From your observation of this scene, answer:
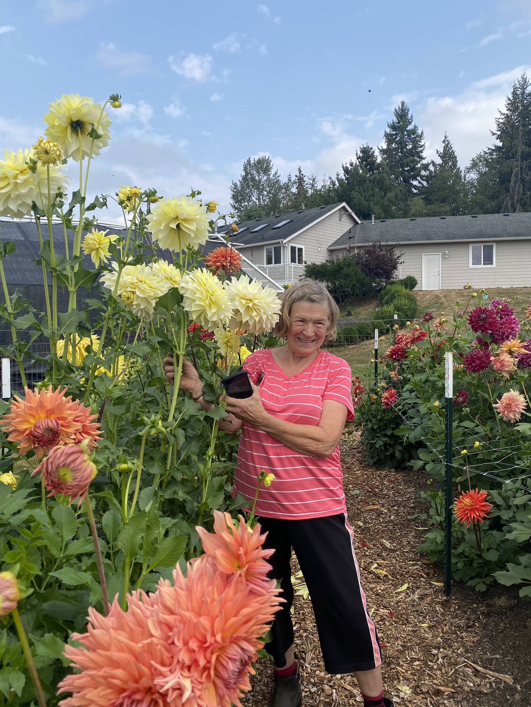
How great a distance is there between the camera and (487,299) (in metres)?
4.16

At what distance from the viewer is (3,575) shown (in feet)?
1.76

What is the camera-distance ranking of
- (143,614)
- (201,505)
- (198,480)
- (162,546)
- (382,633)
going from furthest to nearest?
(382,633)
(198,480)
(201,505)
(162,546)
(143,614)

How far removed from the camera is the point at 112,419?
1652 millimetres

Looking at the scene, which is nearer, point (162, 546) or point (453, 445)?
point (162, 546)

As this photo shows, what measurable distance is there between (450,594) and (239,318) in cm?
237

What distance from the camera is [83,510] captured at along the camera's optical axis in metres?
1.26

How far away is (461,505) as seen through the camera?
2.60 metres

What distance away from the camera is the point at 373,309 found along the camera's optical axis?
2103 centimetres

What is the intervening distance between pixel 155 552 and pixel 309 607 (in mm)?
2324

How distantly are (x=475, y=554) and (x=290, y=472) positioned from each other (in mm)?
1597

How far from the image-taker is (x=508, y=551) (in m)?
2.81

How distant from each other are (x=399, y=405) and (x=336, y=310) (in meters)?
2.83

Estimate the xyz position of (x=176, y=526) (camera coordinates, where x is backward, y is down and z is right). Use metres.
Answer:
(-1.39, 0.46, -0.24)

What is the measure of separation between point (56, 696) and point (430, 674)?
7.14ft

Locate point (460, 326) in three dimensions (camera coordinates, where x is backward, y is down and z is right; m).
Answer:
(-4.00, -0.21, 1.49)

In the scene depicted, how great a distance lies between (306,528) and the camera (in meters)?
1.93

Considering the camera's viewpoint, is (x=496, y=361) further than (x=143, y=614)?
Yes

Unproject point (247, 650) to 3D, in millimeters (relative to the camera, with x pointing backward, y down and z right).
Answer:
(-510, 291, -18)

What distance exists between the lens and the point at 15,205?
1.47m

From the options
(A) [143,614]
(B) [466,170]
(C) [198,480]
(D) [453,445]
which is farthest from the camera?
(B) [466,170]

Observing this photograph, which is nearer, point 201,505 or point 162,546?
point 162,546

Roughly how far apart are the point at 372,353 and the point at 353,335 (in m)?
3.37
